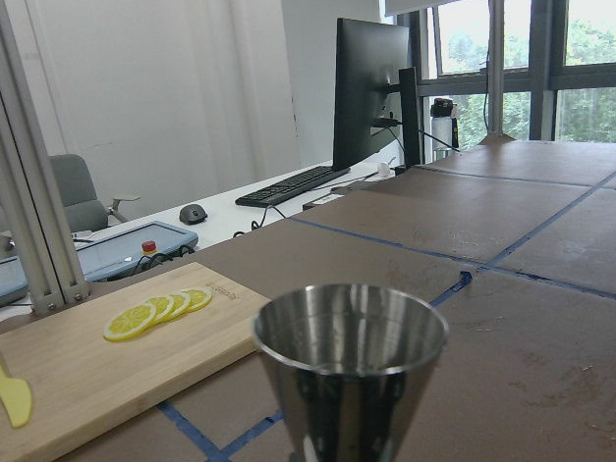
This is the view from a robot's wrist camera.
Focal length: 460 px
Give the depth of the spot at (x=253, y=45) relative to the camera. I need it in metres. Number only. 2.44
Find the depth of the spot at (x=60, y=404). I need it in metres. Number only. 0.38
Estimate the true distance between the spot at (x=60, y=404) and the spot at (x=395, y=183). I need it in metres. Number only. 0.78
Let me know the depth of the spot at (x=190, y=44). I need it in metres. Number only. 2.69
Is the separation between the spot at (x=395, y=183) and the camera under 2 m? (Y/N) Y
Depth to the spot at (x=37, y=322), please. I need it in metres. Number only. 0.54
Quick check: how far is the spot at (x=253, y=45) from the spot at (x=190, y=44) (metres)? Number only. 0.49
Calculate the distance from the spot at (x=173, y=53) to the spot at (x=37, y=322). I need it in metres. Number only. 2.42
